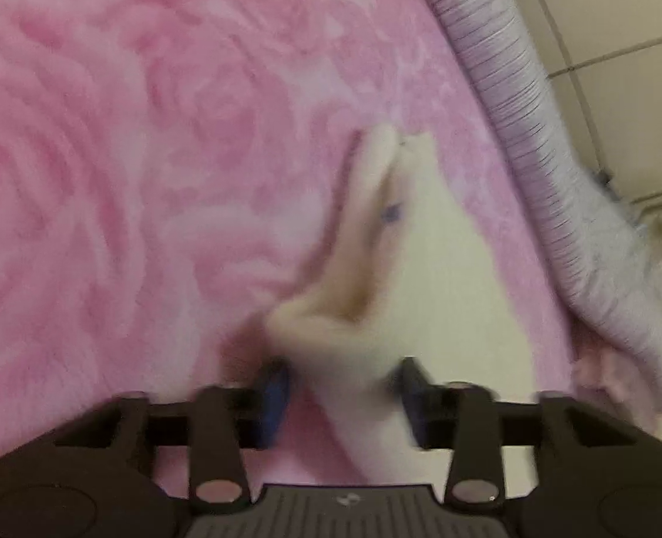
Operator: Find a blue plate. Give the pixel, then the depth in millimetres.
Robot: Can't see any blue plate.
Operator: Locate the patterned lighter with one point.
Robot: Can't see any patterned lighter.
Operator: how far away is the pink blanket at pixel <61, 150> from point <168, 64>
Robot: About 67 millimeters.
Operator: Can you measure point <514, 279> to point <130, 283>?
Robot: About 569 millimeters.
